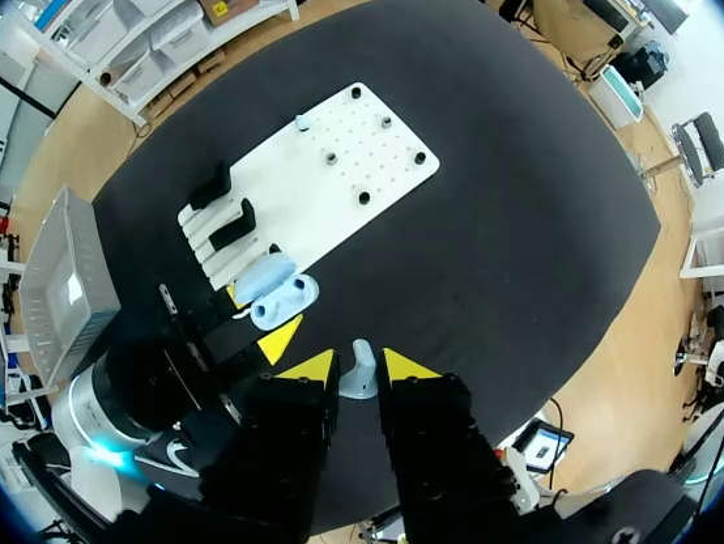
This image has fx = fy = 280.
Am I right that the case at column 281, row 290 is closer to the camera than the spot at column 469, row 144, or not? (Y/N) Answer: Y
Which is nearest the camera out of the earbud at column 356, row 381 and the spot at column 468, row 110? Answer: the earbud at column 356, row 381
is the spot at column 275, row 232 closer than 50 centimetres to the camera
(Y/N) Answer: Y
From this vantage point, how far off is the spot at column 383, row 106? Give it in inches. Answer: about 12 inches
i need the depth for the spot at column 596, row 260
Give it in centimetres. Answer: about 29 centimetres
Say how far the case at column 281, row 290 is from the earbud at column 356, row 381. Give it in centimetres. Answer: about 10 centimetres
